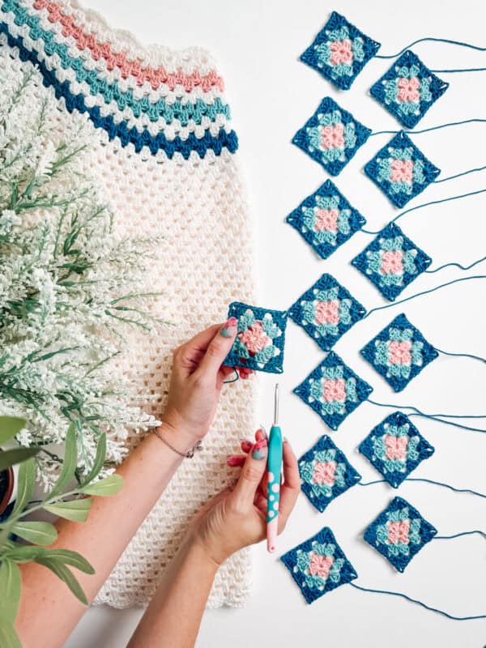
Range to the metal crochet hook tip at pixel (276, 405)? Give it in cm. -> 66.6 centimetres
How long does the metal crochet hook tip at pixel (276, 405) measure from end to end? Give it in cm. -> 3.9 centimetres
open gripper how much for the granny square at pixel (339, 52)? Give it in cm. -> 5.4 centimetres
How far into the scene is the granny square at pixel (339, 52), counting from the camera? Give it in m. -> 0.701 metres
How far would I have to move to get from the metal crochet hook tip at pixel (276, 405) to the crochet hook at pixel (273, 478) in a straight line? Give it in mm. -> 65 millimetres
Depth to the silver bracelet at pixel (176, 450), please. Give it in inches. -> 26.4 inches
